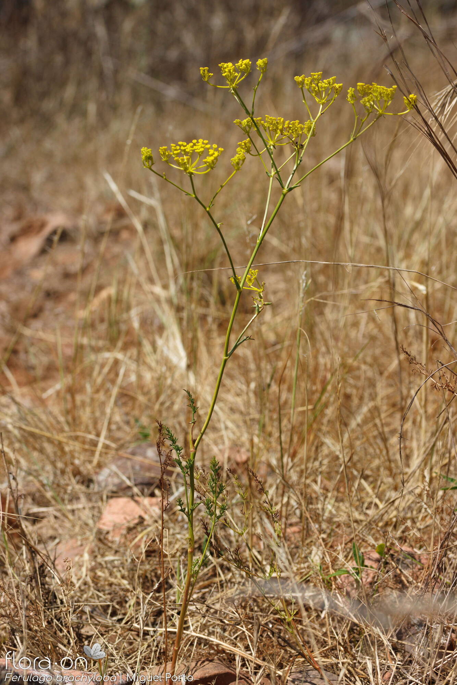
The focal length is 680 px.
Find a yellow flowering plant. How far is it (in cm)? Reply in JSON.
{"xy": [280, 183], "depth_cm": 64.6}
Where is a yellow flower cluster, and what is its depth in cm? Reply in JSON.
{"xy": [277, 127], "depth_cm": 67.1}
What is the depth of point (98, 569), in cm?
94.6
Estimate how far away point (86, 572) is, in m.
0.94
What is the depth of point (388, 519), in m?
0.95
